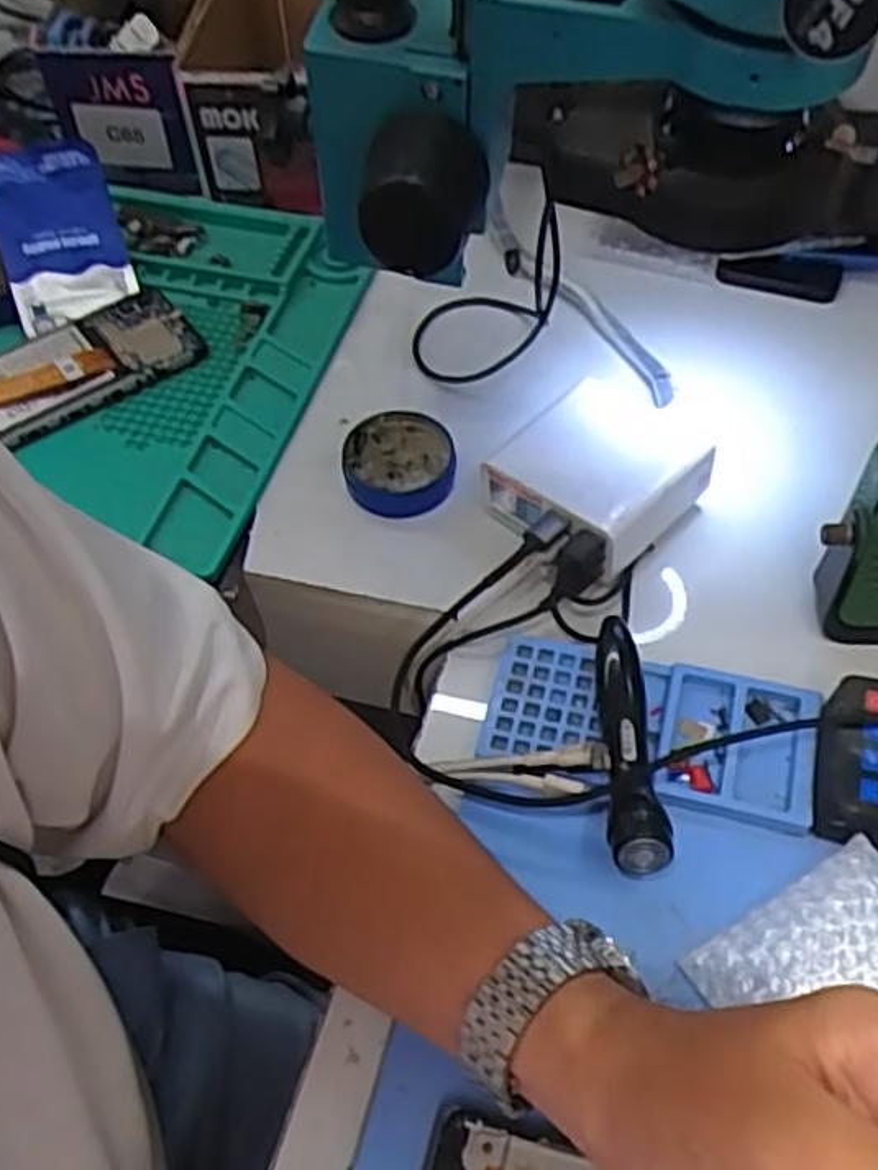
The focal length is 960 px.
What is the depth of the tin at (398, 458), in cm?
54.3
